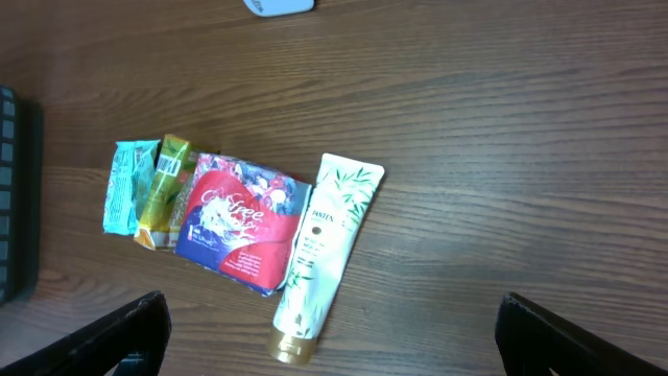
<question>Which edge of the photo, left or right, is the barcode farther from?</question>
<answer>Right.</answer>
<question>Laying a cloth over one half of the frame, left or right, which half leaves the barcode uncovered?</question>
<answer>Right.</answer>
